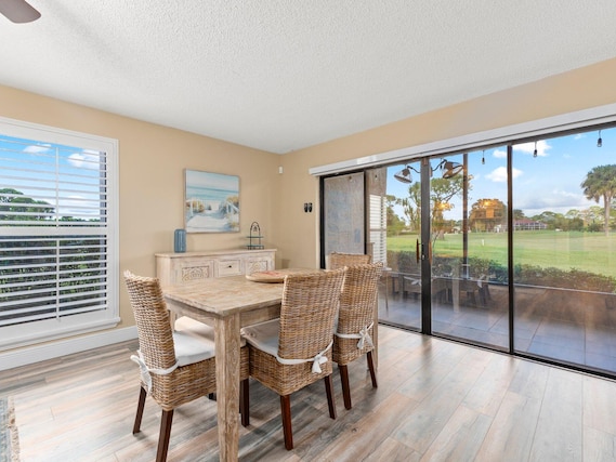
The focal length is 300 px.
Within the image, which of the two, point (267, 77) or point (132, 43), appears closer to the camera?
point (132, 43)

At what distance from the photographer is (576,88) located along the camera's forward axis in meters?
2.62

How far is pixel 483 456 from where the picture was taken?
1.68 m

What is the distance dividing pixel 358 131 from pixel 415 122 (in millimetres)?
773

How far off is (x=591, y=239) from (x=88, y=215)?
481 centimetres

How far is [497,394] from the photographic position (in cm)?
229

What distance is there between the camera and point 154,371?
1.55m

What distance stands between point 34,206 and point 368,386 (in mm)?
3451

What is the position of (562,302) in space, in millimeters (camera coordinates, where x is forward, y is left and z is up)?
(2842, -2315, -652)

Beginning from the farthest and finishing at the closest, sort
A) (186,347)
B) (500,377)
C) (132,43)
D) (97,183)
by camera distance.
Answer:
(97,183)
(500,377)
(132,43)
(186,347)

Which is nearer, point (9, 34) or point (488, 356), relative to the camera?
point (9, 34)

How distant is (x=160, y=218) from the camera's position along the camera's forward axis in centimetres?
367

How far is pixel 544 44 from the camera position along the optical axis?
2256 mm

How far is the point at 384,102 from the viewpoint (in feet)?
10.4

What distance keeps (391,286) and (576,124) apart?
7.77ft

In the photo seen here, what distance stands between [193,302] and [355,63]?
2.17 meters

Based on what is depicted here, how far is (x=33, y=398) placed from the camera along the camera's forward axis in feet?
6.97

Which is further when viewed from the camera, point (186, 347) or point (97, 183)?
point (97, 183)

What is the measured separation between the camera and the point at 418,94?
3.01 metres

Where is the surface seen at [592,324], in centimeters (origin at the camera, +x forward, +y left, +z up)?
(272, -247, -81)

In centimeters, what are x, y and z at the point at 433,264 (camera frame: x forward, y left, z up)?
(354, -145, -39)

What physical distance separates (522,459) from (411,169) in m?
2.85

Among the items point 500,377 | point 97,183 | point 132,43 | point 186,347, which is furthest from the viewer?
point 97,183
